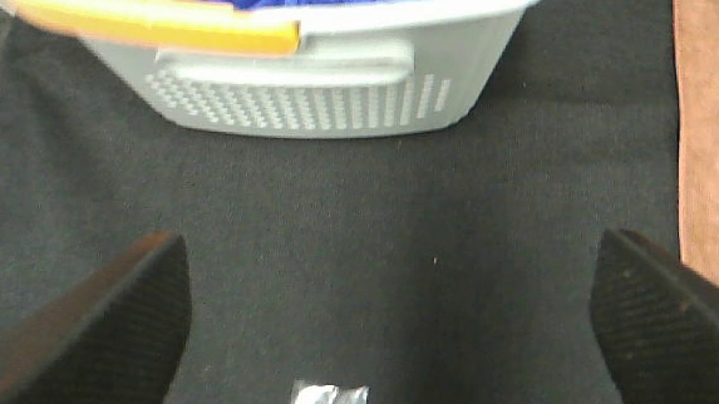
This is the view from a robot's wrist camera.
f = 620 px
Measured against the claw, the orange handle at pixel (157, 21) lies left.
